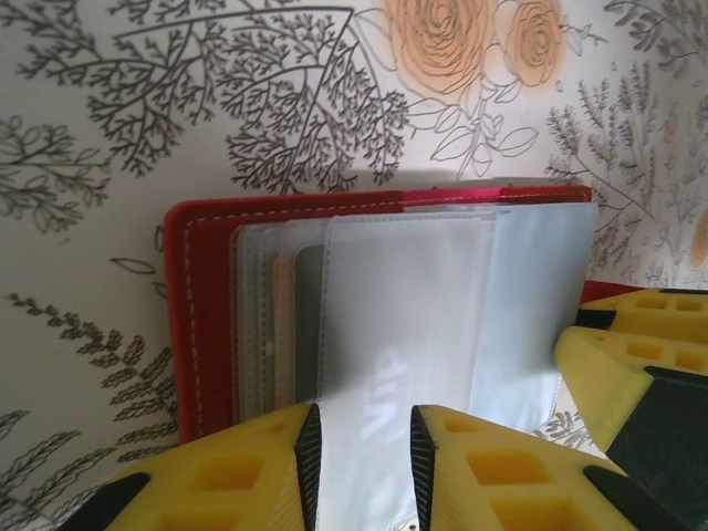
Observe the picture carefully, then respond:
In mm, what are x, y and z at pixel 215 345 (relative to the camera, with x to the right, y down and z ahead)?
(-29, 16, 86)

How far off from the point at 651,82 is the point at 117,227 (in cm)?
21.4

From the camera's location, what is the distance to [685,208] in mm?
243

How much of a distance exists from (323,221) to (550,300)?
10.3 cm

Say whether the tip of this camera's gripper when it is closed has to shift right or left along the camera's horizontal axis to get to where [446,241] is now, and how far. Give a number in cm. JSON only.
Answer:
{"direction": "right", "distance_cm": 2.1}

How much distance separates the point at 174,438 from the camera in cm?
9.4

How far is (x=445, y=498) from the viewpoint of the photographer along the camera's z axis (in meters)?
0.06

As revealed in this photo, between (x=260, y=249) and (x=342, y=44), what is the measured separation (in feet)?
0.17

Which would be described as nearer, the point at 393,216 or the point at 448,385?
the point at 393,216

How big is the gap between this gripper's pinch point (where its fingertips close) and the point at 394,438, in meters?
0.03

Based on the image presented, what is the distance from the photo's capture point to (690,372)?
0.408ft

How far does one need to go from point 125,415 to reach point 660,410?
0.473 feet

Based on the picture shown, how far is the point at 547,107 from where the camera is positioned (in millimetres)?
145

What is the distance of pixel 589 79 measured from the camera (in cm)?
15.7

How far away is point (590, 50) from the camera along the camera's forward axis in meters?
0.15

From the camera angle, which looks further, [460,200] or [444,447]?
[460,200]

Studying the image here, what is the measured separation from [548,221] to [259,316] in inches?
4.07

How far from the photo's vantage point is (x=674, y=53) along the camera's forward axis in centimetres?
19.1

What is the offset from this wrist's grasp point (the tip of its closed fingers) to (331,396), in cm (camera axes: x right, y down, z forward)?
(-0.8, -0.4, 0.8)

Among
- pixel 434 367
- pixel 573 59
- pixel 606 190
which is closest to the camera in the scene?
pixel 434 367

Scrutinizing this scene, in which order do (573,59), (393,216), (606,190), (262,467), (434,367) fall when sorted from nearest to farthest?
(262,467) → (393,216) → (434,367) → (573,59) → (606,190)

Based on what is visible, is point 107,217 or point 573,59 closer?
point 107,217

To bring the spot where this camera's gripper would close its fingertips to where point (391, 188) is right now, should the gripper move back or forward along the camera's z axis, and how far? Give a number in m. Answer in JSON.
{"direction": "forward", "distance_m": 0.020}

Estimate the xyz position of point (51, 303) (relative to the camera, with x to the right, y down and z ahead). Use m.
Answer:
(-0.054, 0.007, 0.075)

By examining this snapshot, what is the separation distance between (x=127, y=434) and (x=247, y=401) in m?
0.03

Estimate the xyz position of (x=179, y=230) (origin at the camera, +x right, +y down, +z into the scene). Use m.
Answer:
(-0.032, -0.006, 0.078)

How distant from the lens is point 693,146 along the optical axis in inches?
9.01
